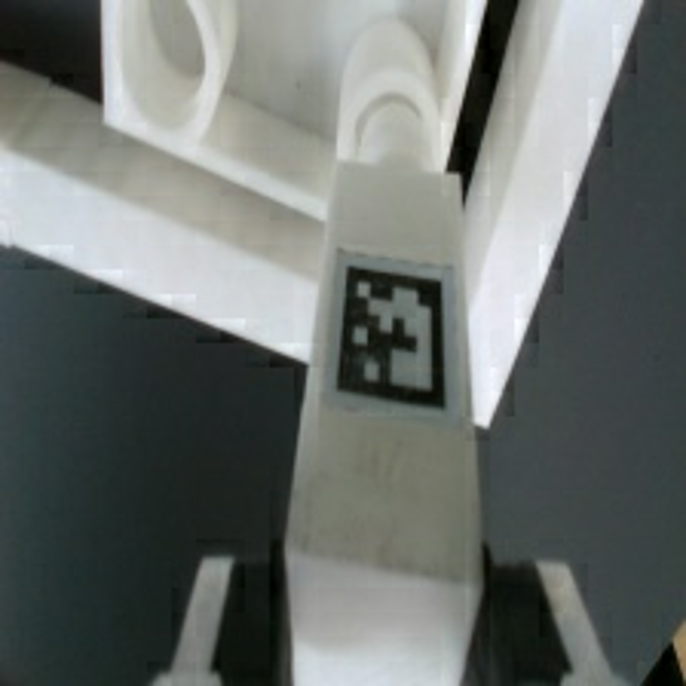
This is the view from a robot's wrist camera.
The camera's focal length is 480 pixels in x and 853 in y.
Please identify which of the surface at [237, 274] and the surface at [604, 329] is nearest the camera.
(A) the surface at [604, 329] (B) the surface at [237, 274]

(B)

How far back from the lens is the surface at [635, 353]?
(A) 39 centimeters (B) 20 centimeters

(B)

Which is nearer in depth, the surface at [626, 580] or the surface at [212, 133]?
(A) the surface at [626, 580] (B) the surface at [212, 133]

(B)

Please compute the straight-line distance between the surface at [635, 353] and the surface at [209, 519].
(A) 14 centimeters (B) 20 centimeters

(B)

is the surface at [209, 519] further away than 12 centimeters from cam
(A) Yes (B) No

(A)

